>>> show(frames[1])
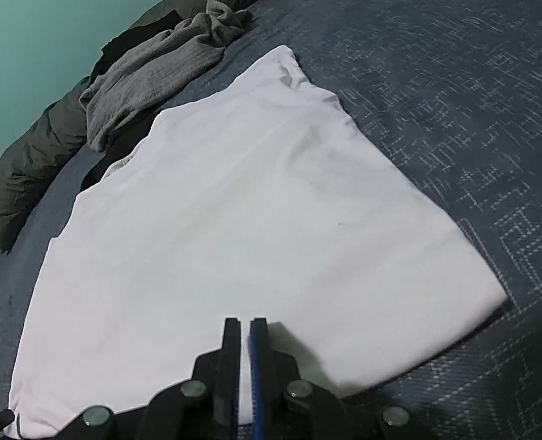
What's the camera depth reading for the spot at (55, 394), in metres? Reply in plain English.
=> The spot at (55, 394) lies at roughly 0.186 meters from the camera.
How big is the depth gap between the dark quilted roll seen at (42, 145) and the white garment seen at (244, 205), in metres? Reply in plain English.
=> Seen from the camera, the dark quilted roll seen at (42, 145) lies further off than the white garment seen at (244, 205) by about 0.588 meters.
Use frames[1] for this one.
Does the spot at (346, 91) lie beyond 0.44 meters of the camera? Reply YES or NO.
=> NO.
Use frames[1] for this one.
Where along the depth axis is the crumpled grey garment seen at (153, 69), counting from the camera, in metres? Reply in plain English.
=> From the lens, the crumpled grey garment seen at (153, 69) is about 0.505 meters away.
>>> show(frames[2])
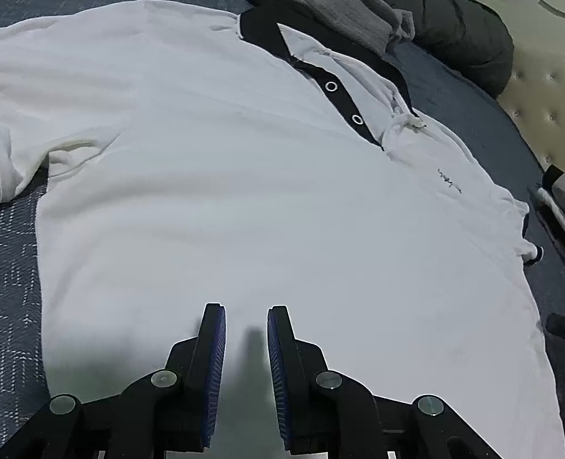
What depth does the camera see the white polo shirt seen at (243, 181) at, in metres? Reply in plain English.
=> From the lens, the white polo shirt seen at (243, 181) is about 0.184 meters away.
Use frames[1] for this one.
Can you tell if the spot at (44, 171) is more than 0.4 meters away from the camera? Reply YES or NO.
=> YES.
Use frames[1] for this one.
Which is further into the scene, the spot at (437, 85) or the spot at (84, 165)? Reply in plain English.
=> Looking at the spot at (437, 85) and the spot at (84, 165), the one further back is the spot at (84, 165).
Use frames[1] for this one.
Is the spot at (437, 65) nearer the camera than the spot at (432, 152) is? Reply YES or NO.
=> NO.
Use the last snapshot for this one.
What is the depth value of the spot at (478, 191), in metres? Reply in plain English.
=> The spot at (478, 191) appears at a camera distance of 0.400 meters.
